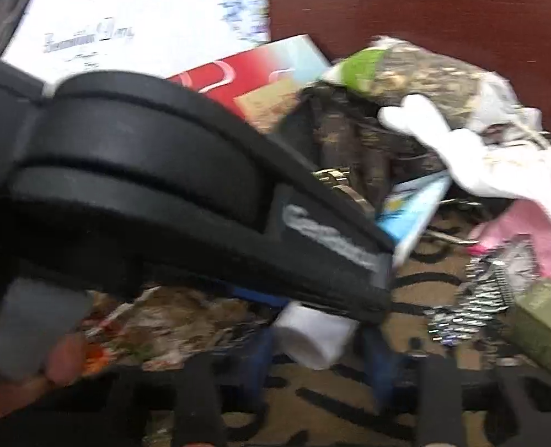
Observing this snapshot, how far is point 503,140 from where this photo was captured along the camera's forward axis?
21.1cm

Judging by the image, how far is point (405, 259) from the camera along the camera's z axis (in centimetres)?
19.7

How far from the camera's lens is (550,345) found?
12.0 centimetres

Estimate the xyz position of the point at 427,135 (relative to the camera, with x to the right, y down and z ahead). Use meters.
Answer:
(0.084, -0.050, 0.216)

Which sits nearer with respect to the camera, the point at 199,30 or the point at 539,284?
the point at 539,284

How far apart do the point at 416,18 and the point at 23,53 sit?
19.73 inches

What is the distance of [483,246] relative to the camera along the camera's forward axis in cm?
17.7

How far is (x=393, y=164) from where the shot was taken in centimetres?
21.1

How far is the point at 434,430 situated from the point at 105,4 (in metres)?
0.458

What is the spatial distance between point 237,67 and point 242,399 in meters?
0.224

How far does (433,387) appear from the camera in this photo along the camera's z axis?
0.075 meters

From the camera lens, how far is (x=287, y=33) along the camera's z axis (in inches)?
12.32

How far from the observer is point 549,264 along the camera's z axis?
0.146m

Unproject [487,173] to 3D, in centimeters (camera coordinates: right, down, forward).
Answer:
(10.0, -2.5, 17.6)

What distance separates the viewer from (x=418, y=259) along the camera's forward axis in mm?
196

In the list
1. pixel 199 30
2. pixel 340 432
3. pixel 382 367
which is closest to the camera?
pixel 382 367

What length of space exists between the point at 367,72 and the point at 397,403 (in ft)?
0.669

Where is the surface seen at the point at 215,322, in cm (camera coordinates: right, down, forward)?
(-2.4, 3.9, 16.0)

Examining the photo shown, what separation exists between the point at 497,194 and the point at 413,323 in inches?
2.82

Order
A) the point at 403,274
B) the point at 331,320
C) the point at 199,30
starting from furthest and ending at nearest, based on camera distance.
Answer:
the point at 199,30 → the point at 403,274 → the point at 331,320

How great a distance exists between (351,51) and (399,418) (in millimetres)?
267

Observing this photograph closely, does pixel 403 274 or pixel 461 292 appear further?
pixel 403 274

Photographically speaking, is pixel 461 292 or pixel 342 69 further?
pixel 342 69
